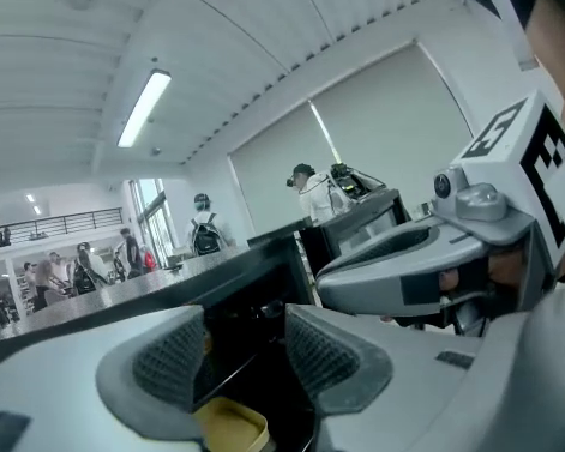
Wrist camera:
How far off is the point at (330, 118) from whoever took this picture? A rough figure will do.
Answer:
2.6 metres
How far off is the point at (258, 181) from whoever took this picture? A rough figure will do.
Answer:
3.3 metres
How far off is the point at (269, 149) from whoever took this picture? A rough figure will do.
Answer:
3.1 metres
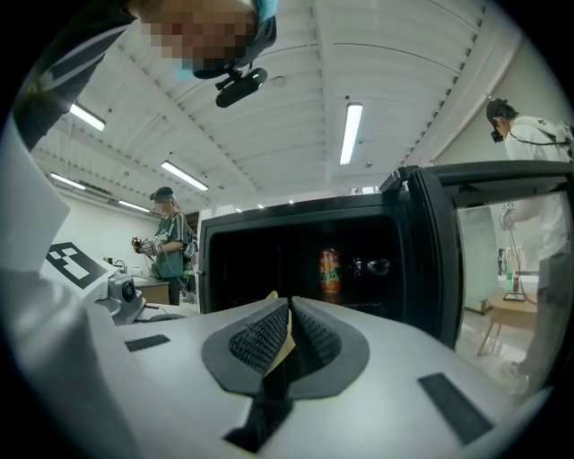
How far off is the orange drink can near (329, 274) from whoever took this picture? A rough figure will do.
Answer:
0.3 metres
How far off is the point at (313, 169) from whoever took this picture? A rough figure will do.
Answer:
3.3 metres
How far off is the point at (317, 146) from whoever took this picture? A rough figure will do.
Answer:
2.5 metres
